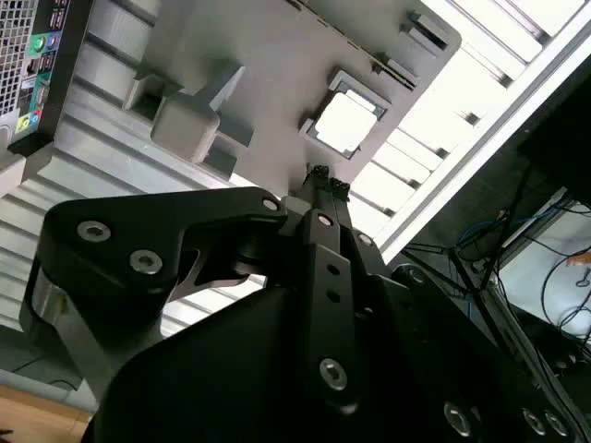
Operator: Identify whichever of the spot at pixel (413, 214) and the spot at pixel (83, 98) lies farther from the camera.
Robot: the spot at pixel (413, 214)
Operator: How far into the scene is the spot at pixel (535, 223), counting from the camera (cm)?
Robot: about 122.1 cm
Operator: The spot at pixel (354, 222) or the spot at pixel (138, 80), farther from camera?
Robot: the spot at pixel (354, 222)
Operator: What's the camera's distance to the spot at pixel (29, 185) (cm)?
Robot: about 37.9 cm
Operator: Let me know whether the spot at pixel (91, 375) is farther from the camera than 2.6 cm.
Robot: yes
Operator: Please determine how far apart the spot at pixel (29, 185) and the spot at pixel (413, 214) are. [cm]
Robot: about 40.5 cm
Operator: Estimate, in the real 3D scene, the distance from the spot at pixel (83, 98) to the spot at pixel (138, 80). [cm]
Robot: about 8.9 cm
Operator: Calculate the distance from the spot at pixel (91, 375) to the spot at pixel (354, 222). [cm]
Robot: about 34.8 cm
